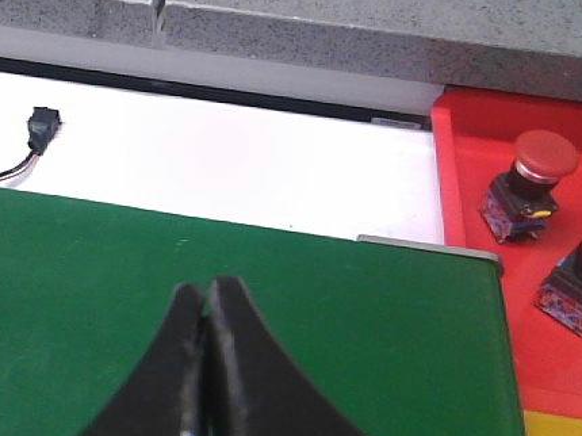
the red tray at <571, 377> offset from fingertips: right 21 centimeters, then down 19 centimeters, then forward 22 centimeters
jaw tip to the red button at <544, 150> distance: 36 centimeters
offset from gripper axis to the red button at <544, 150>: right 20 centimeters, then down 7 centimeters
